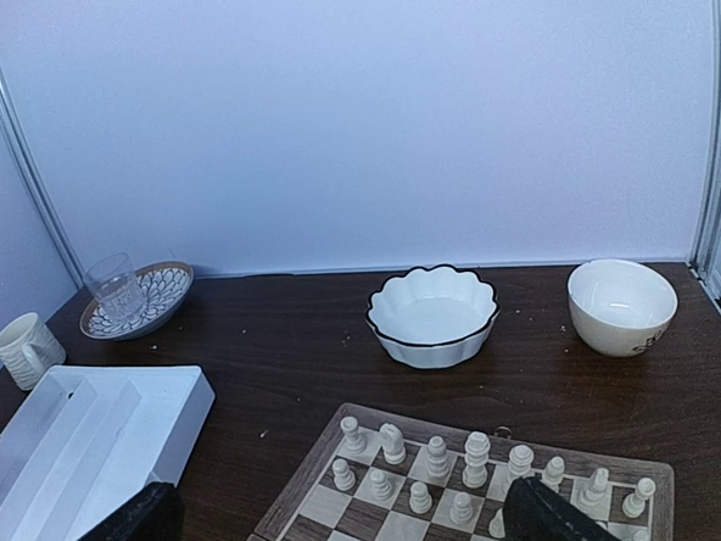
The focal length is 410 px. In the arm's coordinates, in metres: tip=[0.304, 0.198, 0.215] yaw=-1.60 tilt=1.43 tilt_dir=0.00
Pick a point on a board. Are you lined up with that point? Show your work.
Board: pixel (324, 535)
Going straight down, the gripper lands: below the image
Gap right in the image ≈ -0.055 m
Gap up in the image ≈ 0.077 m
Image right, in the arm's axes = (cos(yaw), sin(yaw)) = (cos(-1.60), sin(-1.60)) = (-0.029, -1.000)
Image up, in the arm's axes = (-sin(yaw), cos(yaw)) = (1.000, -0.029)
Move = gap right · image right + gap up · image up = -0.055 · (-0.029, -1.000) + 0.077 · (1.000, -0.029) = (0.079, 0.053) m
Goal = tip + move = (0.304, 0.198) + (0.079, 0.053) = (0.383, 0.251) m
Length of the move = √(0.079² + 0.053²) = 0.095 m
Lined up (within 0.02 m)? 0.095 ≥ 0.02, so no
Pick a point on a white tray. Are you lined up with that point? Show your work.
White tray: pixel (129, 423)
Going straight down, the gripper lands: below the image
Gap right in the image ≈ -0.284 m
Gap up in the image ≈ 0.217 m
Image right, in the arm's axes = (cos(yaw), sin(yaw)) = (cos(-1.60), sin(-1.60)) = (-0.029, -1.000)
Image up, in the arm's axes = (-sin(yaw), cos(yaw)) = (1.000, -0.029)
Move = gap right · image right + gap up · image up = -0.284 · (-0.029, -1.000) + 0.217 · (1.000, -0.029) = (0.225, 0.278) m
Goal = tip + move = (0.304, 0.198) + (0.225, 0.278) = (0.529, 0.476) m
Length of the move = √(0.225² + 0.278²) = 0.358 m
Lined up (within 0.02 m)? 0.358 ≥ 0.02, so no
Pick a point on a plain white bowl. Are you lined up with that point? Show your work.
Plain white bowl: pixel (432, 317)
Going straight down, the gripper lands: below the image
Gap right in the image ≈ 0.063 m
Gap up in the image ≈ 0.325 m
Image right, in the arm's axes = (cos(yaw), sin(yaw)) = (cos(-1.60), sin(-1.60)) = (-0.029, -1.000)
Image up, in the arm's axes = (-sin(yaw), cos(yaw)) = (1.000, -0.029)
Move = gap right · image right + gap up · image up = 0.063 · (-0.029, -1.000) + 0.325 · (1.000, -0.029) = (0.323, -0.072) m
Goal = tip + move = (0.304, 0.198) + (0.323, -0.072) = (0.627, 0.126) m
Length of the move = √(0.323² + (-0.072)²) = 0.331 m
Lined up (within 0.02 m)? 0.331 ≥ 0.02, so no
